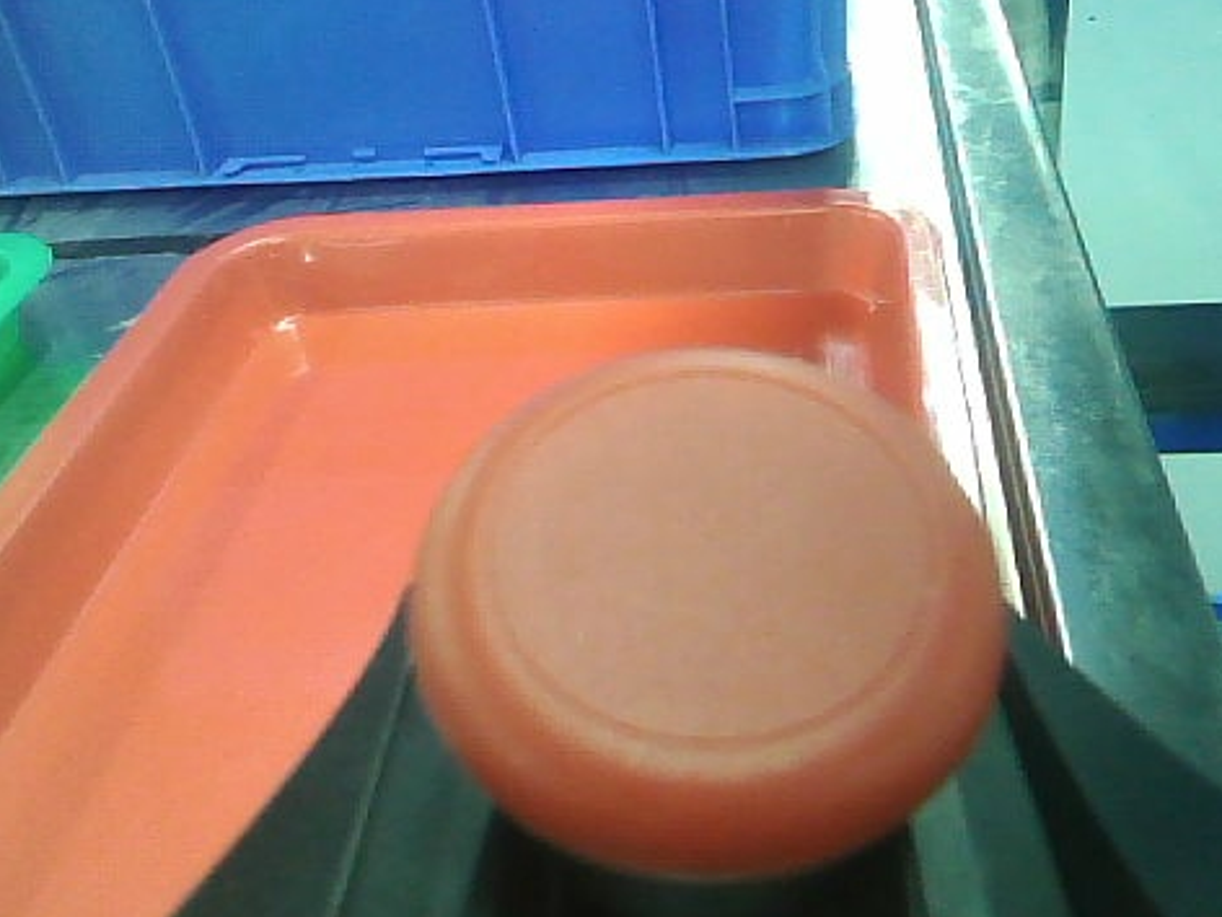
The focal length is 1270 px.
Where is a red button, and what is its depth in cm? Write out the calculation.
Location: (708, 615)
Opposite edges: (421, 664), (995, 568)
Apparent size = √((995 - 421)² + (664 - 568)²) = 582 px
Real size ≈ 3.6 cm
Distance = focal length · real size / apparent size = 1270 · 3.6 / 582 = 7.9 cm
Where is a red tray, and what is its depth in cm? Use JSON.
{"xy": [138, 641], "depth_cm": 33.2}
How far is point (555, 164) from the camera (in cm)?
52.9
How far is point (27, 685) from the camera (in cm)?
32.0
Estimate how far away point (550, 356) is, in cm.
42.3
